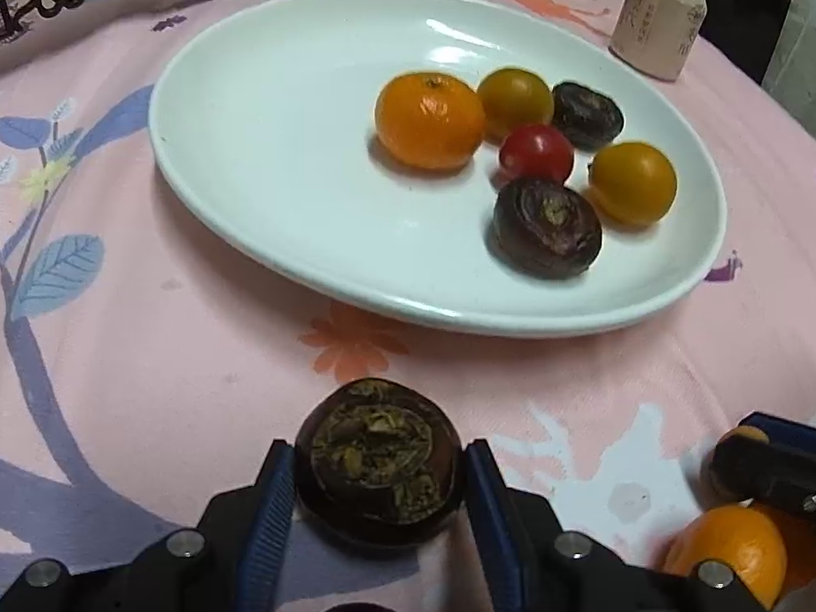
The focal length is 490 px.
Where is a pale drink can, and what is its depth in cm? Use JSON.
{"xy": [657, 22], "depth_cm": 27.5}
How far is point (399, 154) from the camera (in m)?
0.185
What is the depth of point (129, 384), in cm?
13.6
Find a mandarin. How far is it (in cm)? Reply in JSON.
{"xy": [428, 119], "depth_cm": 17.2}
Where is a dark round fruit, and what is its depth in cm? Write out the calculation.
Position in the image: (379, 463)
Opposite edges: (313, 411), (446, 521)
Size in pixels = sqrt((446 - 313)**2 + (521 - 411)**2) = 173 px
True size ~ 4.1 cm
Distance = focal length * true size / size in pixels = 490 * 4.1 / 173 = 11.6 cm
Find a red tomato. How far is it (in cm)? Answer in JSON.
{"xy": [535, 151], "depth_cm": 17.6}
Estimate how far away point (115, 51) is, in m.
0.258
